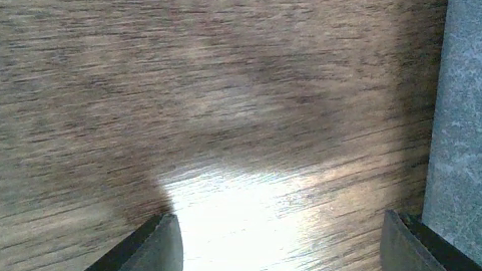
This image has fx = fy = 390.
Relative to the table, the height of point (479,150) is 1.2 in.
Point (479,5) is 1.0 in above the table.
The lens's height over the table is 3.4 in.
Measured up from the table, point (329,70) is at 0.0 in.
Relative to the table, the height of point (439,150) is 0.8 in.
